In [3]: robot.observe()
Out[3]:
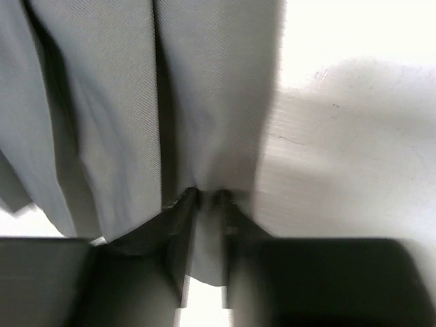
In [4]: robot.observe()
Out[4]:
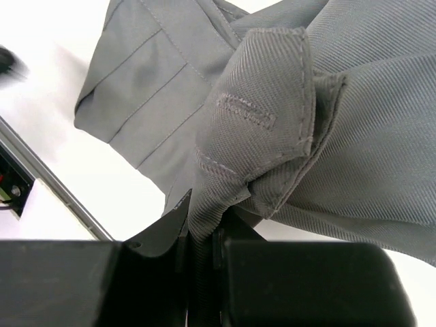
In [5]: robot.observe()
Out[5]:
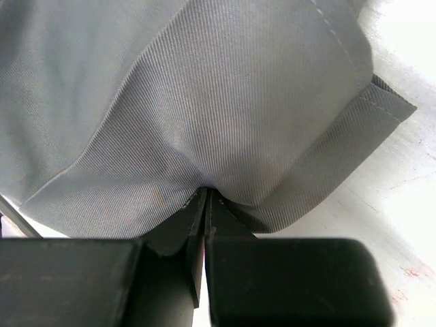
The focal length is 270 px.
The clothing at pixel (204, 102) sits 12.5cm from the camera.
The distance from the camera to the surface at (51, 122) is 19.3cm.
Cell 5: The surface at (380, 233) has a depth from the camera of 13.5cm.
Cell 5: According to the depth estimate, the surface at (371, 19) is 10.6cm from the camera.
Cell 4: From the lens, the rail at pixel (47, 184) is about 43.8cm away.
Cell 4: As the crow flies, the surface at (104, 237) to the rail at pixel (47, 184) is 13.2cm.
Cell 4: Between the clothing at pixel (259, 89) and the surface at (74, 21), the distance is 34.9cm.
